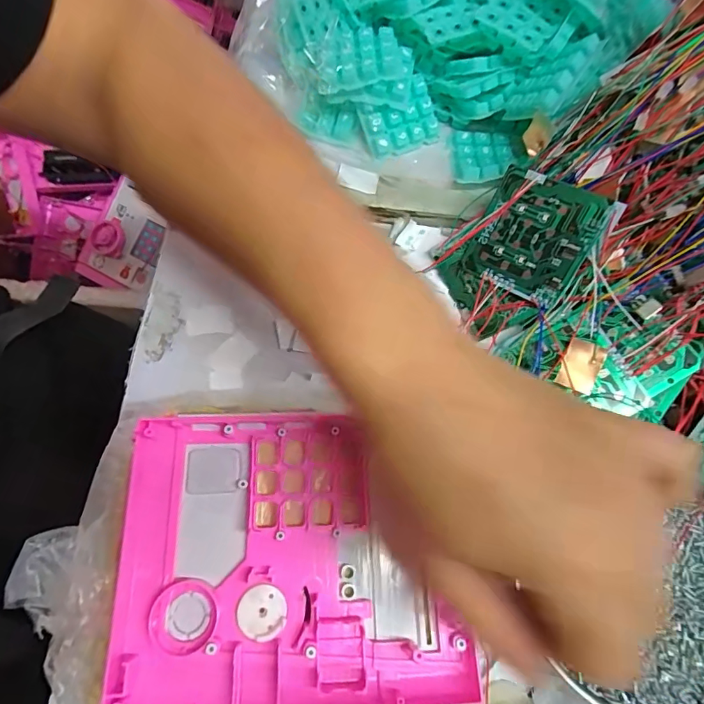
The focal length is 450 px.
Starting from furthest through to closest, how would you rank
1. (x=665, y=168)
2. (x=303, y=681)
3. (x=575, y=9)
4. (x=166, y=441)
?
(x=575, y=9) > (x=665, y=168) > (x=166, y=441) > (x=303, y=681)

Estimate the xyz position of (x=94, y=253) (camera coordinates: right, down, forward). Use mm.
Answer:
(-356, -136, 624)

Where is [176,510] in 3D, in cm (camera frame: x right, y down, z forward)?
(-8.9, 8.0, 22.8)

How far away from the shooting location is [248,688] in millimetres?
201

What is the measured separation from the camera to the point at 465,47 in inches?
13.05

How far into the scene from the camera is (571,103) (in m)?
0.30

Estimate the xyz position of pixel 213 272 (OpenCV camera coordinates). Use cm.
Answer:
(-9.5, -5.5, 31.0)

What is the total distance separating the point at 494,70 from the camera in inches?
12.80

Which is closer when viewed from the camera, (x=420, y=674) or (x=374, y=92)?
(x=420, y=674)

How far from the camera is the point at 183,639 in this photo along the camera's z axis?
210mm

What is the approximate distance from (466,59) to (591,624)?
0.36m

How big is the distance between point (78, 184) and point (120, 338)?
1.178 ft

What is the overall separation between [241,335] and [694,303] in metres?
0.27

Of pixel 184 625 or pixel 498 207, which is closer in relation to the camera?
pixel 184 625

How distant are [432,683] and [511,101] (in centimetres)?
36.1

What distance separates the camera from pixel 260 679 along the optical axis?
0.20m

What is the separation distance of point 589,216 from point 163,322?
0.908 ft

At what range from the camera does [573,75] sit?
29.3cm

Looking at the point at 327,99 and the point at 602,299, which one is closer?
the point at 602,299

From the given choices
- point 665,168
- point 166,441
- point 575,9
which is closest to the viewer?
point 166,441

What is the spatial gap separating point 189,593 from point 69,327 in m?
0.27

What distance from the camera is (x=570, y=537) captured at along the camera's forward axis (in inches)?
5.05

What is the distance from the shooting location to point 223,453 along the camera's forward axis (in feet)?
0.79
